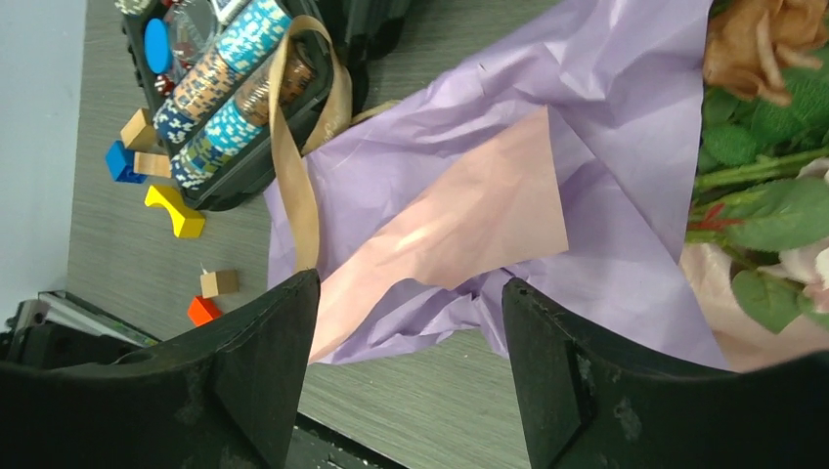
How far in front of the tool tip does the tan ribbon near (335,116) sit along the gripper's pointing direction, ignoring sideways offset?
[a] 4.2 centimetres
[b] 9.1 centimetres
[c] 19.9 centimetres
[c] 19.9 centimetres
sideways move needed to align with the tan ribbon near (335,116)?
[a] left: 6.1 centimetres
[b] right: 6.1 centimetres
[a] left: 6.1 centimetres
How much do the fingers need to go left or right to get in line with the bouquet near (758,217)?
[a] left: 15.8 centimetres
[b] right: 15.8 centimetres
[b] right: 15.8 centimetres
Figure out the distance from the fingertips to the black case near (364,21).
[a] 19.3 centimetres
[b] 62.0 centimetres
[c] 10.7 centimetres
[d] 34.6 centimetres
[a] 19.3 centimetres
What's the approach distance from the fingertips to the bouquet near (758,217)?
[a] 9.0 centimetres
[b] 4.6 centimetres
[b] 4.6 centimetres
